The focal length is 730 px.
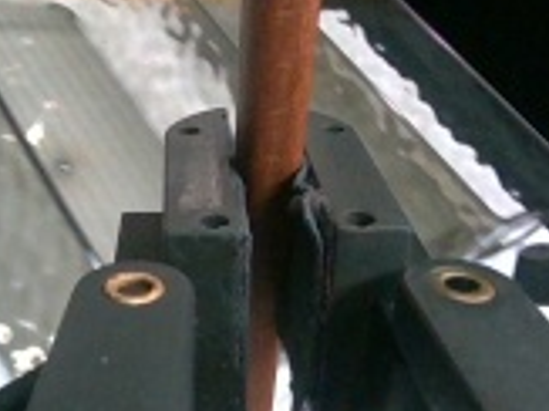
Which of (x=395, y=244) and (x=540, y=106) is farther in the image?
(x=540, y=106)

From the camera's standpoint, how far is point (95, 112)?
1.270 feet

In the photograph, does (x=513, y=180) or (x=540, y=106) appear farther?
(x=540, y=106)

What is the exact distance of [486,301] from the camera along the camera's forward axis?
0.07 meters

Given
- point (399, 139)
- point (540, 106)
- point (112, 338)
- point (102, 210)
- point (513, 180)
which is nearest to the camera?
point (112, 338)

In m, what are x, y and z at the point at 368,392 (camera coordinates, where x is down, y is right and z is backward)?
(0.021, 0.010, -0.085)

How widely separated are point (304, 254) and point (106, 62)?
36.4 cm

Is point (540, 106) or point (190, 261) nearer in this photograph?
point (190, 261)

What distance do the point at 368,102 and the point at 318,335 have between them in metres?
0.35

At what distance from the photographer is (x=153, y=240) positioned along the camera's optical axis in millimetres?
86

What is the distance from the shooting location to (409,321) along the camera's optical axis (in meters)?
0.07

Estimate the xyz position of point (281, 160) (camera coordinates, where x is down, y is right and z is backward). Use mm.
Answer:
(-6, 1, -90)

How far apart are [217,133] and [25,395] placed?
0.05 metres

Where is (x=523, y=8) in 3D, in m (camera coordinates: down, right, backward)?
(-0.320, 0.398, -1.213)

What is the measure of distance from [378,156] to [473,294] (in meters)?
0.35

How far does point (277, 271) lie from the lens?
0.10m

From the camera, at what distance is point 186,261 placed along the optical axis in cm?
7.8

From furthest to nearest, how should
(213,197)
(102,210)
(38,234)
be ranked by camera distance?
(102,210) > (38,234) > (213,197)

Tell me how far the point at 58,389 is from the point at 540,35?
125.4cm

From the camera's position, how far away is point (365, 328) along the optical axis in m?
0.08

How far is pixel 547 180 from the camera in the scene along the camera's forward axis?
52.2 cm

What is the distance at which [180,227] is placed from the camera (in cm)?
7.8

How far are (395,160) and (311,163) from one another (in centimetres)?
33.5
